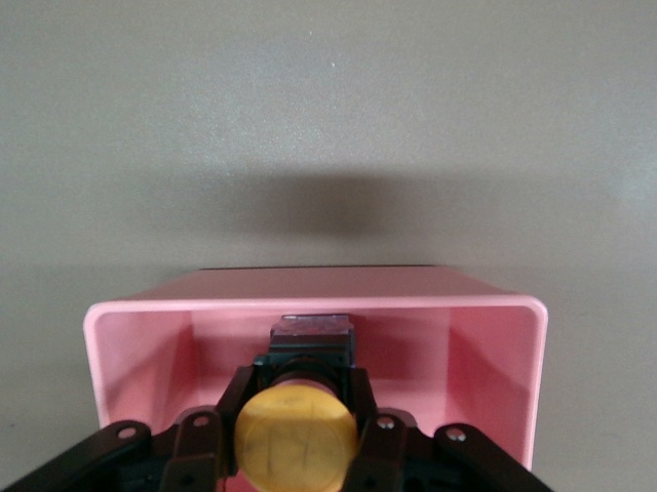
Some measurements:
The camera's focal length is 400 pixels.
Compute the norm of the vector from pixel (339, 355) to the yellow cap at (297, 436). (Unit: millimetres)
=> 38
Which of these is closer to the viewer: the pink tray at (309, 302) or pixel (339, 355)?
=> pink tray at (309, 302)
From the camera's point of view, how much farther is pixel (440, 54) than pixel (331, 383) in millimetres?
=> 40
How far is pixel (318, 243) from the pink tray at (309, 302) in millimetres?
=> 68
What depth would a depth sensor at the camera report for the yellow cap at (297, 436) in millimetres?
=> 113
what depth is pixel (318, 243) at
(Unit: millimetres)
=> 186
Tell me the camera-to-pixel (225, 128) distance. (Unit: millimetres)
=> 175
